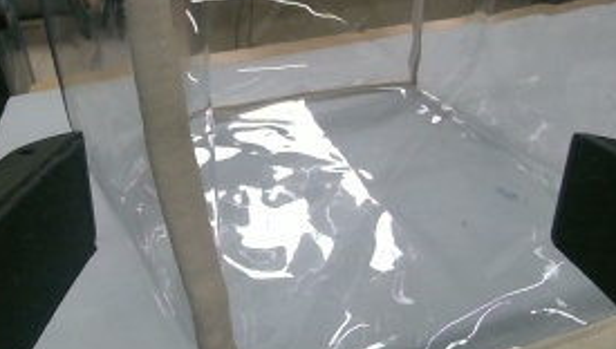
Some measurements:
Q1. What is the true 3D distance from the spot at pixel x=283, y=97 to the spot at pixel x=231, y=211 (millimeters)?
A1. 145 millimeters

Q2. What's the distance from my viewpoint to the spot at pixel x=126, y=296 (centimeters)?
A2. 20.0 centimeters

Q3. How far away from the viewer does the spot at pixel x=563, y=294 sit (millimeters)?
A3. 201 millimeters

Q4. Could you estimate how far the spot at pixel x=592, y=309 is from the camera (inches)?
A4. 7.6 inches

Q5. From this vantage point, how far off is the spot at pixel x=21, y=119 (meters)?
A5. 0.335 meters

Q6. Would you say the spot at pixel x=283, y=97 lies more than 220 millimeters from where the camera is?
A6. yes

